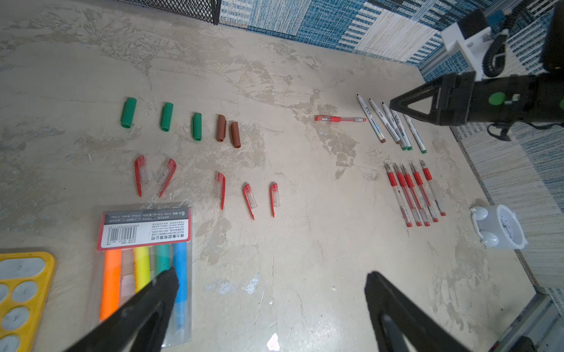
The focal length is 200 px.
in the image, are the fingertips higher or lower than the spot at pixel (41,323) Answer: higher
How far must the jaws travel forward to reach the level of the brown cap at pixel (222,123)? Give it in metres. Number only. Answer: 0.258
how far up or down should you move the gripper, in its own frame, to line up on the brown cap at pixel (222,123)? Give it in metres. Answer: 0.007 up
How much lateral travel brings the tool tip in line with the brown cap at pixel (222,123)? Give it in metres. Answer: 0.082 left
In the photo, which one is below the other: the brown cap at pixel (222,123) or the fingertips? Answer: the fingertips
